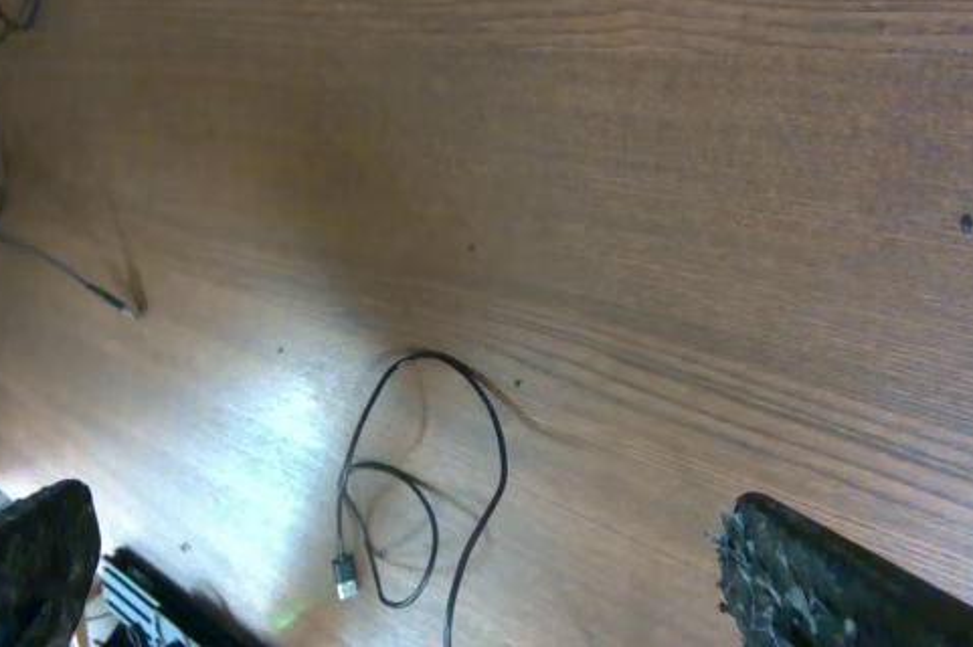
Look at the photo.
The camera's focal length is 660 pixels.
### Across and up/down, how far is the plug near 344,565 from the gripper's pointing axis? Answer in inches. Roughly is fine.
2 in to the left, 12 in down

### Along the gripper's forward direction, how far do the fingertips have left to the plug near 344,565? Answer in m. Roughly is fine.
0.26 m

